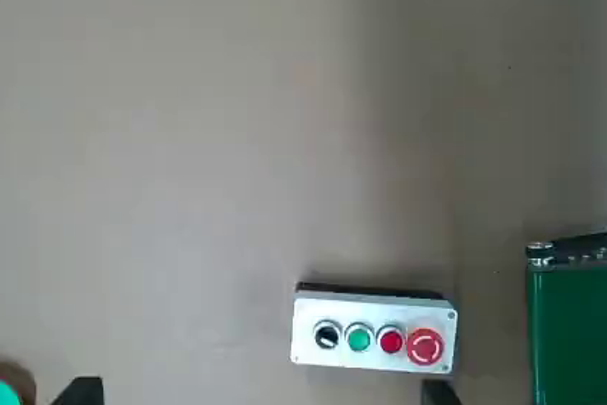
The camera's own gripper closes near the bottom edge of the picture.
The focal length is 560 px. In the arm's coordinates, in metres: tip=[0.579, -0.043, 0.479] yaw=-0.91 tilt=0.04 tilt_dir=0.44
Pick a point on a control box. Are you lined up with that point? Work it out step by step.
Control box: pixel (375, 343)
Spot straight below the gripper: (291, 216)
Offset right in the image ≈ 0.086 m
Offset up in the image ≈ -0.125 m
Image right, in the arm's axes = (cos(yaw), sin(yaw)) = (cos(-0.91), sin(-0.91)) = (0.614, -0.790)
Image up, in the arm's axes = (-sin(yaw), cos(yaw)) = (0.790, 0.614)
Move = offset right · image right + offset up · image up = 0.086 · (0.614, -0.790) + (-0.125) · (0.790, 0.614) = (-0.046, -0.145) m
Target = tip + move = (0.579, -0.043) + (-0.046, -0.145) = (0.533, -0.188) m
Distance to move = √((-0.046)² + (-0.145)²) = 0.152 m
Lined up (within 0.02 m)? 0.152 ≥ 0.02, so no
